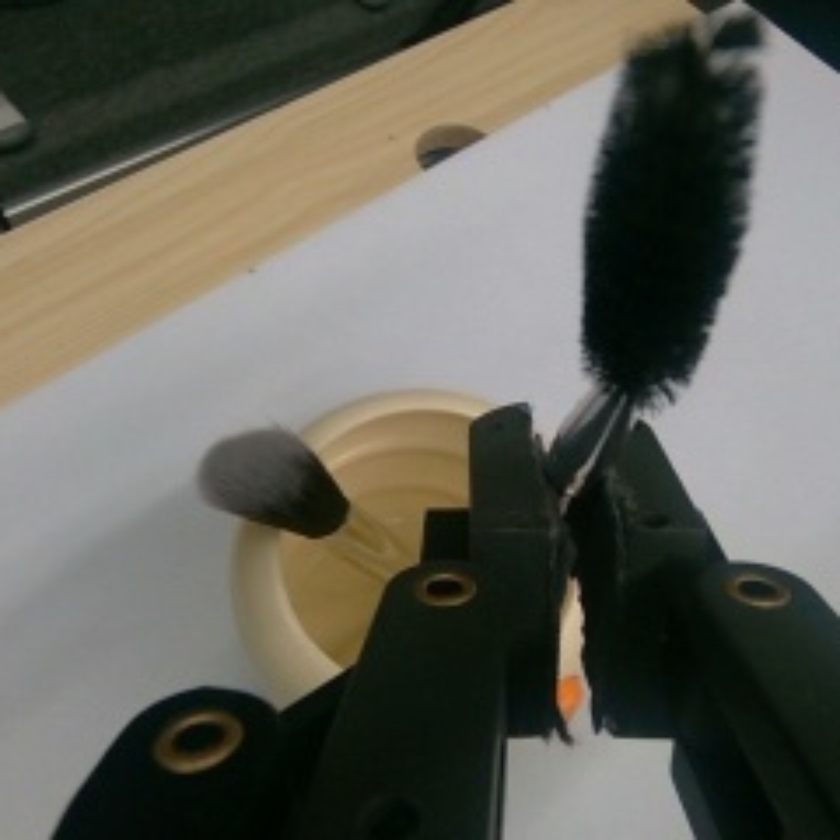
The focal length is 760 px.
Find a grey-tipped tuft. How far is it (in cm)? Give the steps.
Location: (271, 481)
Opposite edges: (207, 454), (347, 501)
Size in pixels = √((347 - 207)² + (501 - 454)²) = 148 px
Real size ≈ 3.4 cm
Distance from the camera = focal length × real size / size in pixels = 760 × 3.4 / 148 = 17.5 cm
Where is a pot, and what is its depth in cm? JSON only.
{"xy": [309, 607], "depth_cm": 19.0}
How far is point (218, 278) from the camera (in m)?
0.36
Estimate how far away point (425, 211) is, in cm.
37.6
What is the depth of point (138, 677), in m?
0.26
